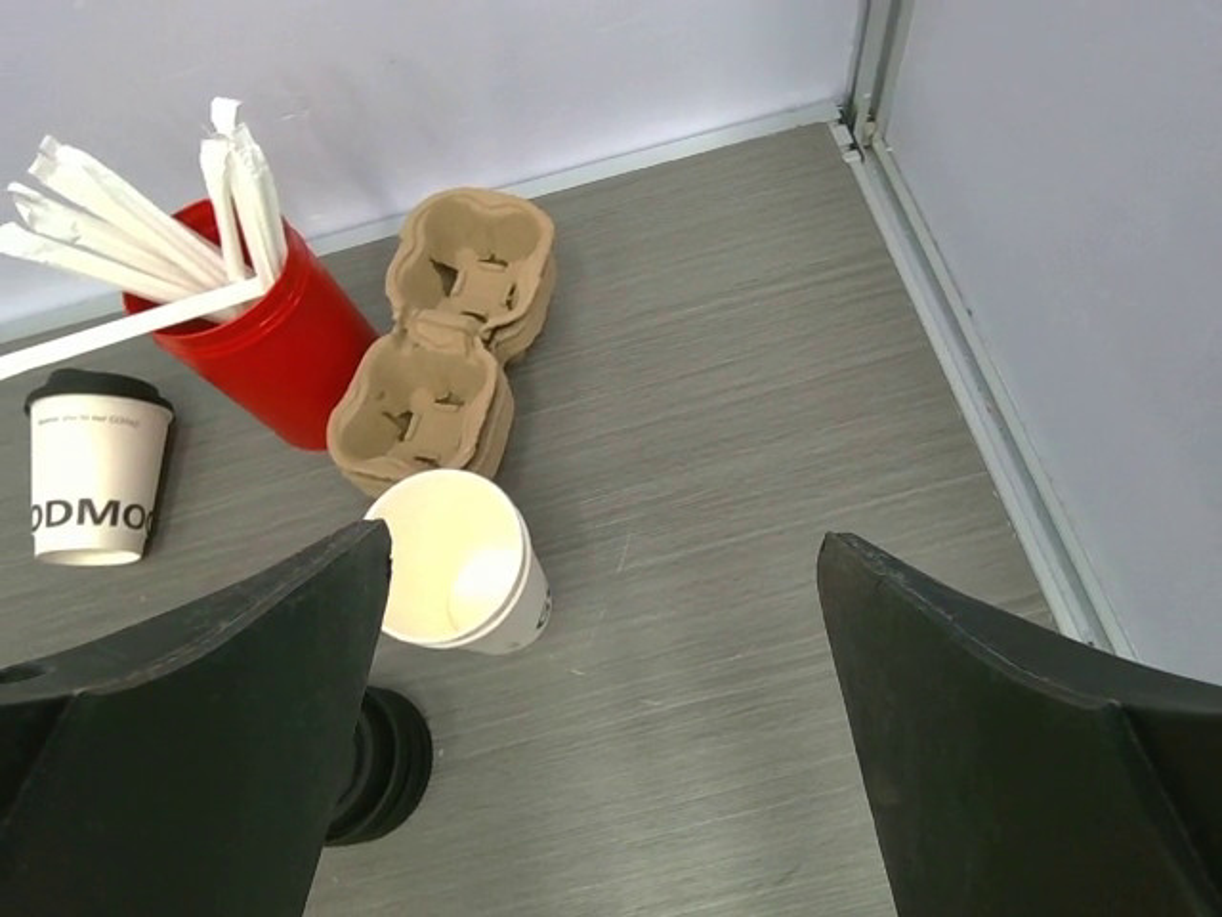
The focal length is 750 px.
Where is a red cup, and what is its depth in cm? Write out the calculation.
Location: (287, 358)
Edges: (231, 397), (349, 301)
Size in pixels = sqrt((349 - 231)**2 + (397 - 301)**2) = 152 px
Actual size ~ 9.7 cm
Distance from the camera = focal length * actual size / size in pixels = 750 * 9.7 / 152 = 47.9 cm
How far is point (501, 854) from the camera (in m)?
0.427
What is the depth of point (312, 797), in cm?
11.2
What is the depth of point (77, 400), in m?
0.504
